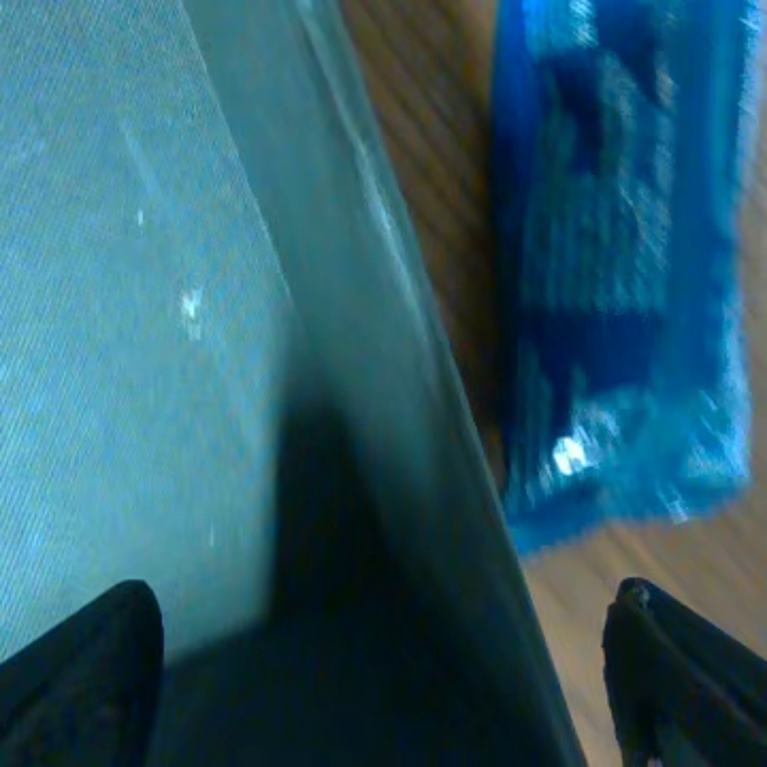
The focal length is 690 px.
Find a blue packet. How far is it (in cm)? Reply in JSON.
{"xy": [625, 278], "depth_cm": 12.2}
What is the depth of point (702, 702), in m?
0.07
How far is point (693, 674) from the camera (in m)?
0.07
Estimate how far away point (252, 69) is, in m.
0.12
